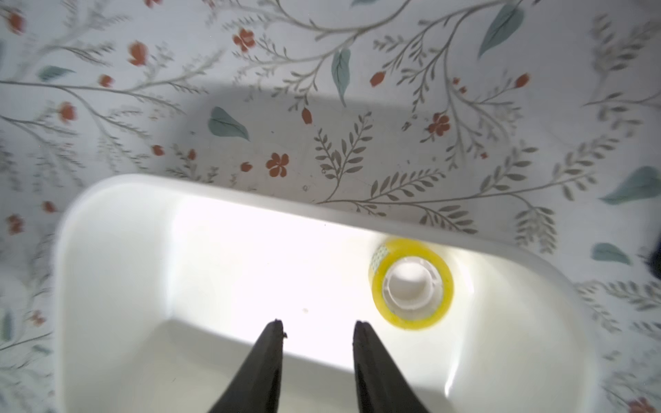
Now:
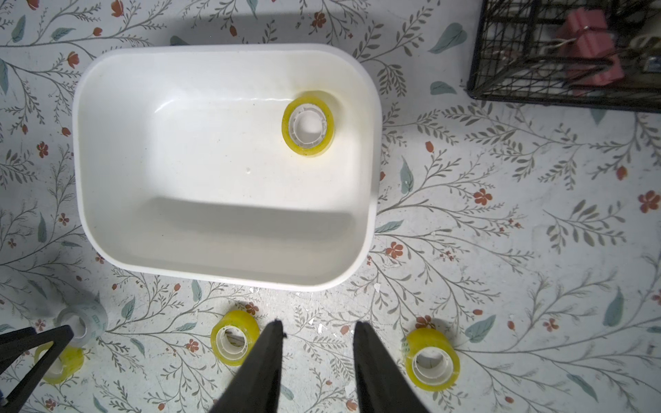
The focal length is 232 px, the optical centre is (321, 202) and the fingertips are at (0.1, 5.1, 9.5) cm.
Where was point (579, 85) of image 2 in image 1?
out of view
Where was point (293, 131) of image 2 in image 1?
[386, 285]
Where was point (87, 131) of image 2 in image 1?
[76, 268]
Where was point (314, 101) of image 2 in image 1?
[428, 256]
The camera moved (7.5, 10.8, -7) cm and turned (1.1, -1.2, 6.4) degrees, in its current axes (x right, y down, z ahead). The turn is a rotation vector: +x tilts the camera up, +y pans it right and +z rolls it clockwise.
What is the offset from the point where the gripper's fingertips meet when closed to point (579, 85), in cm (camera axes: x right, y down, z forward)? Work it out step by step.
In image 1: out of view, so can't triangulate
Estimated depth ≈ 16.6 cm
Right of the camera ≈ 18.5 cm
Down from the camera ≈ -7.9 cm
Offset = (right, down, depth) - fingertips = (18.5, -7.9, 16.6) - (0.1, 5.1, 9.5) = (18.4, -13.0, 7.1) cm
Between the fingers? no
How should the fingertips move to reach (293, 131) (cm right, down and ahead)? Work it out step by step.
In image 1: (386, 285)
Lens distortion: small
Without the rotation = (386, 285) rotated by (-1.1, 1.2, -6.4) degrees = (401, 282)
Parallax in y = 282 - 131 = 151 px
Pixels from centre = 282 - 202 = 80 px
Depth = (focal length · move down - pixels from centre · move ahead) / parallax = (232 · 10.8 - 80 · (-7)) / 151 = (2505.6 - (-560)) / 151 = 3065.6 / 151 = 20.3 cm
Right of the camera ≈ -2.5 cm
Down from the camera ≈ -5.8 cm
Offset = (right, down, depth) - fingertips = (-2.5, -5.8, 20.3) - (0.1, 5.1, 9.5) = (-2.6, -10.9, 10.8) cm
Between the fingers? no
